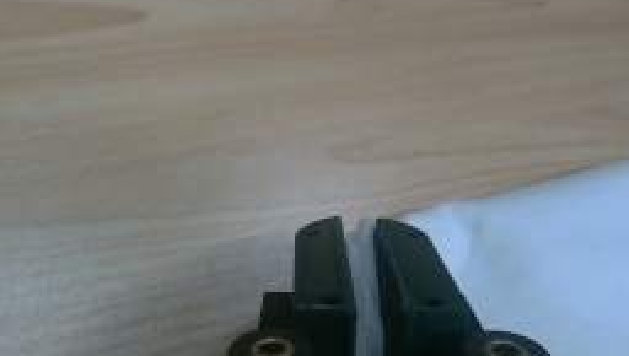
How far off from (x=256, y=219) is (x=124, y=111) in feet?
0.13

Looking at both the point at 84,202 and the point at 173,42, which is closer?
the point at 84,202

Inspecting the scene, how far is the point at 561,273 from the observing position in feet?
0.40

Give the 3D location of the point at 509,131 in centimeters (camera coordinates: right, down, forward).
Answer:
(6.4, -1.5, 17.9)

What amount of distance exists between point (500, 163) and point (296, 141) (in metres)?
0.07

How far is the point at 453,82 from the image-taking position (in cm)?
18.2

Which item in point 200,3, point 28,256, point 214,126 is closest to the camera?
point 28,256

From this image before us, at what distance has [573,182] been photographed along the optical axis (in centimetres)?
16.2

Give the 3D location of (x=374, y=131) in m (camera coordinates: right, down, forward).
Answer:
(0.017, -0.013, 0.155)

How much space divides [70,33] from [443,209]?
0.10 meters

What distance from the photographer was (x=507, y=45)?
0.21 m

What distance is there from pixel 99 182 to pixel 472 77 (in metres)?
0.13

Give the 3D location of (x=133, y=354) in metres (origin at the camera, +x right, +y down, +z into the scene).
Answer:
(-0.034, 0.033, 0.097)

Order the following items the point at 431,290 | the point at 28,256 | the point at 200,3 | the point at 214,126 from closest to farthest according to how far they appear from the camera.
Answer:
1. the point at 431,290
2. the point at 28,256
3. the point at 214,126
4. the point at 200,3

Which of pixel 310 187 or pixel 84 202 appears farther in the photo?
pixel 310 187

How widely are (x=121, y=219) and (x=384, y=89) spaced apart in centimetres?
9.1

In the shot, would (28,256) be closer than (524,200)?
Yes

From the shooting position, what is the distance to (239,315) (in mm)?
109

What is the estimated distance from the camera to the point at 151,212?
115 millimetres

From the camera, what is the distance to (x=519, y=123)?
0.18m

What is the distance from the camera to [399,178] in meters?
0.15

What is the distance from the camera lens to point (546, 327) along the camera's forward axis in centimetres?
10.8

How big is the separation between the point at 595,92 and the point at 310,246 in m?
0.17
